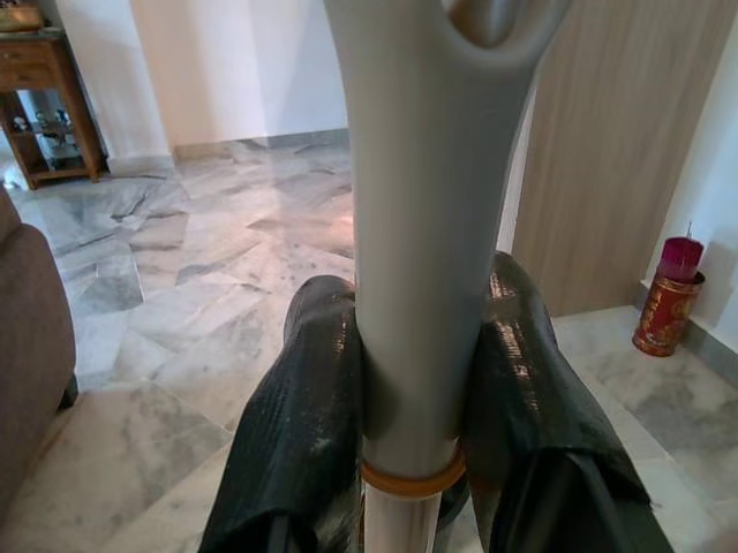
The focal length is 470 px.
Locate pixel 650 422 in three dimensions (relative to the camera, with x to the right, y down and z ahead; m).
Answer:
(0.597, 0.318, 1.006)

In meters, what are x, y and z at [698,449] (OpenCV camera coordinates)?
(0.660, 0.357, 0.950)

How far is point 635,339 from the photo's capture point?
3.959ft

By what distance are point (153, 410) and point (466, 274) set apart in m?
1.162

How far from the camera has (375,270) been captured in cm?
6.7

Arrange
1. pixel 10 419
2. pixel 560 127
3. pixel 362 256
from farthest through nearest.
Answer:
pixel 560 127, pixel 10 419, pixel 362 256

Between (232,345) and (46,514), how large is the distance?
1.687ft

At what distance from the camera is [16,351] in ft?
2.761

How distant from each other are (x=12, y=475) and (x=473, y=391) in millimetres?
1043

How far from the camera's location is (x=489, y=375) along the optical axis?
0.229 ft

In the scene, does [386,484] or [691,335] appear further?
[691,335]

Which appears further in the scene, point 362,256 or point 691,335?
point 691,335

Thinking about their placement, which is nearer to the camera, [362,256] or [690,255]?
[362,256]

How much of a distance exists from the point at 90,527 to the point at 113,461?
0.424 ft

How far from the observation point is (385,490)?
3.52 inches

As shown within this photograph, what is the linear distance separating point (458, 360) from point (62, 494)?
1.107 meters

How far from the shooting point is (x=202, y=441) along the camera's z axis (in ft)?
3.249

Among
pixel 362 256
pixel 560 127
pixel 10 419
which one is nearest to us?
pixel 362 256

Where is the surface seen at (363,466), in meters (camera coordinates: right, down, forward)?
(-0.002, 0.036, 0.089)

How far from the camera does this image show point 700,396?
41.95 inches

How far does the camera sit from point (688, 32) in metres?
0.962

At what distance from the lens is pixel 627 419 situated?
1013mm

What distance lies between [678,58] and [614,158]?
0.228m
